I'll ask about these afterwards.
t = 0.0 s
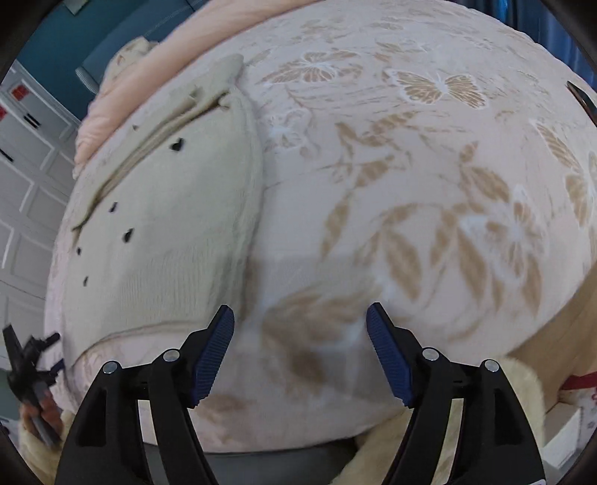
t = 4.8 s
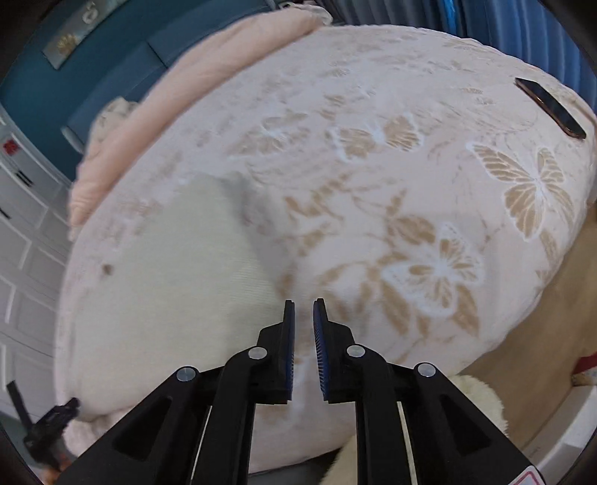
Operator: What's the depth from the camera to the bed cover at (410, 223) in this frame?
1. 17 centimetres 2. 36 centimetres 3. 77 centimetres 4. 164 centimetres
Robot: 1. 17 centimetres
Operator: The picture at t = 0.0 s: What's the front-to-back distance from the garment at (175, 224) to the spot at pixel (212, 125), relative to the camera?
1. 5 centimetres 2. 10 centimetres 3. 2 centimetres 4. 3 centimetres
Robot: 1. 5 centimetres
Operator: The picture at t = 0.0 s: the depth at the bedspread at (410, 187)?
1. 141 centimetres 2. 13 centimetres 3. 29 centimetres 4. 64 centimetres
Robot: 2. 13 centimetres
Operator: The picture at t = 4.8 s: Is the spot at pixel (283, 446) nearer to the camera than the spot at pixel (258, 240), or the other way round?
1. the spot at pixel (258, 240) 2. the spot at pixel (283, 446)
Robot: 2. the spot at pixel (283, 446)
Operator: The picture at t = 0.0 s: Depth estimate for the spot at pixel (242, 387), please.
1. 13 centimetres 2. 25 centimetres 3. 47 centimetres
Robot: 1. 13 centimetres
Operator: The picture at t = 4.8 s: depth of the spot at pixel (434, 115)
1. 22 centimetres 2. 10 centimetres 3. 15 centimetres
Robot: 1. 22 centimetres
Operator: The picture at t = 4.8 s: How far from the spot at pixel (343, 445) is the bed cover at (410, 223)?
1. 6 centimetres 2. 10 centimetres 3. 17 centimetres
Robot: 3. 17 centimetres
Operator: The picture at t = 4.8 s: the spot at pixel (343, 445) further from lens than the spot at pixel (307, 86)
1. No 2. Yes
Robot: 1. No
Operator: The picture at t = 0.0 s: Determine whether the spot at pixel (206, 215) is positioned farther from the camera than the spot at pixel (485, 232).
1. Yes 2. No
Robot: 1. Yes
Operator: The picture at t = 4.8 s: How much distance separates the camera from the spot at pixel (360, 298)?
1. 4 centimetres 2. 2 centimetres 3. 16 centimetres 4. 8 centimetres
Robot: 3. 16 centimetres
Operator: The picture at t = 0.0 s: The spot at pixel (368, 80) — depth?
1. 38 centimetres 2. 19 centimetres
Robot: 2. 19 centimetres
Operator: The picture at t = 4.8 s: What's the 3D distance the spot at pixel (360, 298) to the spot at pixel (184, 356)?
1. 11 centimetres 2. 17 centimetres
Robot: 2. 17 centimetres
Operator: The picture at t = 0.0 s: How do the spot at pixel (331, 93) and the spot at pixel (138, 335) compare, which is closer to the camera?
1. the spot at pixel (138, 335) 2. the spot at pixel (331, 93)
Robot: 1. the spot at pixel (138, 335)
